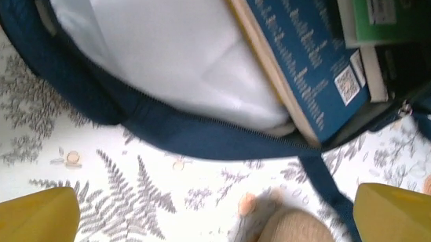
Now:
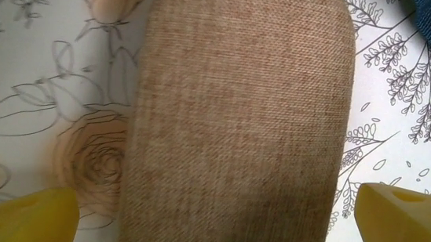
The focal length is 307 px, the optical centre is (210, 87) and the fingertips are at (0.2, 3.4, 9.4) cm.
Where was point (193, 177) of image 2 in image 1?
out of view
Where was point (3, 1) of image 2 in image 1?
[211, 195]
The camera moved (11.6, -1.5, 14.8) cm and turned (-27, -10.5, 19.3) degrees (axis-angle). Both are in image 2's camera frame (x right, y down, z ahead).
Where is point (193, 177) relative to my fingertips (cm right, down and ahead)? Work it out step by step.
Match in image 1: out of view, so can't triangulate
Depth by eye ≈ 7.8 cm
Right of the camera = (x - centre x) × depth / focal length = (193 - 210) × 7.8 / 307 = -0.4 cm
Down from the camera = (y - centre y) × depth / focal length = (177 - 87) × 7.8 / 307 = 2.3 cm
From the fingertips = (right, down, depth) - fingertips = (-0.4, 2.3, 7.8) - (0.2, 3.4, 9.4) = (-0.6, -1.1, -1.6) cm
Between the fingers? maybe
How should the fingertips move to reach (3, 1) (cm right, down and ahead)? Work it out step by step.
Match in image 1: (211, 195)
Lens distortion: small
With the camera's turn undone = (211, 195) rotated by (27, 10.5, -19.3) degrees = (277, 33)
Disparity in x = 277 - 3 = 274 px
Pixels from centre = 277 - 210 = 67 px
Depth = (focal length × move right - pixels from centre × move ahead) / disparity = (307 × 11.6 - 67 × 14.8) / 274 = (3561.2 - 991.6) / 274 = 2569.6 / 274 = 9.4 cm
Right of the camera = (x - centre x) × depth / focal length = (3 - 210) × 9.4 / 307 = -6.3 cm
Down from the camera = (y - centre y) × depth / focal length = (1 - 87) × 9.4 / 307 = -2.6 cm
From the fingertips = (right, down, depth) - fingertips = (-6.3, -2.6, 9.4) - (0.2, 3.4, 9.4) = (-6.5, -6.0, 0.0) cm
Between the fingers? no
